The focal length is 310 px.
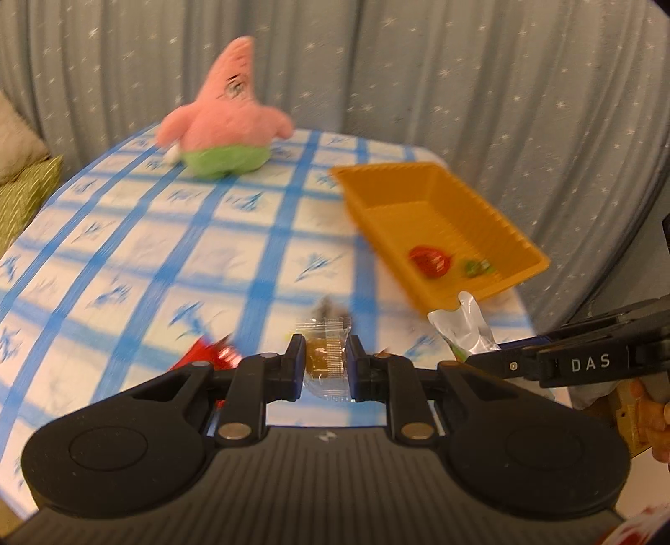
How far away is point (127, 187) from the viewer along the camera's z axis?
47.1 centimetres

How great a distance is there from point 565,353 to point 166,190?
0.554 metres

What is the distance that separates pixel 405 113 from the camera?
0.761 m

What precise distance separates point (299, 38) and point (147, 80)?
18.32 inches

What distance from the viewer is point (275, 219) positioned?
44.7 cm

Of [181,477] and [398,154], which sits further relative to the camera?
[398,154]

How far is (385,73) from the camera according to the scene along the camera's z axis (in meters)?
0.707

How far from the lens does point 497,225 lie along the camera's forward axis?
40.4 centimetres

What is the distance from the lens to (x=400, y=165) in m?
0.478

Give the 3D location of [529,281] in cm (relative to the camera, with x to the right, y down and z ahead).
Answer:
(87.8, 7.1, 114.4)

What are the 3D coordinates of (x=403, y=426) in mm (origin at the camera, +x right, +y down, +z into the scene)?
(17, 36, 61)

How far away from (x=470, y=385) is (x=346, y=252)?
337mm

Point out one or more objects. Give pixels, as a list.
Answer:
- clear-wrapped brown sweet (322, 356)

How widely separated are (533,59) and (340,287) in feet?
2.794

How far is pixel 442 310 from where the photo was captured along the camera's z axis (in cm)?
20.5

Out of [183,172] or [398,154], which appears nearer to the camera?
[183,172]

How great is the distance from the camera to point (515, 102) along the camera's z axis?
686mm

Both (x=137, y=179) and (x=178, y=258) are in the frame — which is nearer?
(x=178, y=258)
